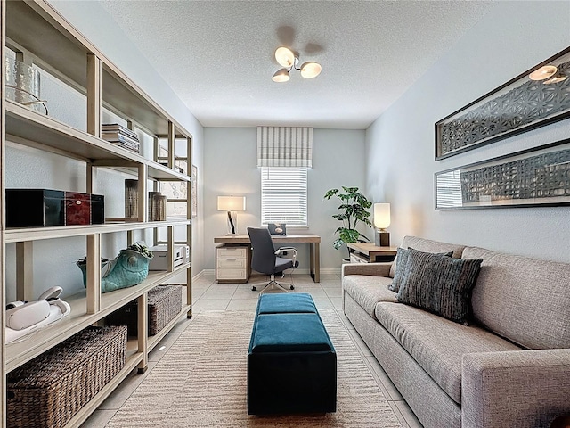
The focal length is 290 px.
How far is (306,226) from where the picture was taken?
5496 millimetres

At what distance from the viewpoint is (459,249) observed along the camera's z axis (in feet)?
7.52

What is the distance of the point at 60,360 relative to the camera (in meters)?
1.46

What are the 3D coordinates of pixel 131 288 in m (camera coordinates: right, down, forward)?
(-1.07, 0.52, 2.04)

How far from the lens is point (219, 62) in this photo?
3.06 m

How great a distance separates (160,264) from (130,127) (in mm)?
1271

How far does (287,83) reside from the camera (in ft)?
11.6

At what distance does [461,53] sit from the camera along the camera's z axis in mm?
2588

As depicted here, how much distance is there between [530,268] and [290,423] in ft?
5.00

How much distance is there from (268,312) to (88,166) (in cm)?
169

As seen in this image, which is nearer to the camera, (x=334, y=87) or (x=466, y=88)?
(x=466, y=88)

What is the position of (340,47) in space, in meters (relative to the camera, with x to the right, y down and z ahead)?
(0.53, -1.57, 2.77)

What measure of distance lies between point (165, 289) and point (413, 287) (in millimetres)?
2181

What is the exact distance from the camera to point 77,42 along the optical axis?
55.5 inches

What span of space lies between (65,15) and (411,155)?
3487 millimetres

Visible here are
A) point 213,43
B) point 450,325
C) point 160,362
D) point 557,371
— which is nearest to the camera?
point 557,371

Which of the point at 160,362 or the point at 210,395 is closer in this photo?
the point at 210,395

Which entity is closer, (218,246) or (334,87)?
(334,87)

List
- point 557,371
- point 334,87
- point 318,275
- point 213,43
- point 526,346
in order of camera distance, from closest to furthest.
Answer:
point 557,371 → point 526,346 → point 213,43 → point 334,87 → point 318,275

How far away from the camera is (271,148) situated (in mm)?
5336

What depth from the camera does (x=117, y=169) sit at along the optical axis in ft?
8.27

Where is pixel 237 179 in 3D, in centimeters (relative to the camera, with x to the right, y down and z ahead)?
(-88, -63, 542)

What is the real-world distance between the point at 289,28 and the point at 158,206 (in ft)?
6.16
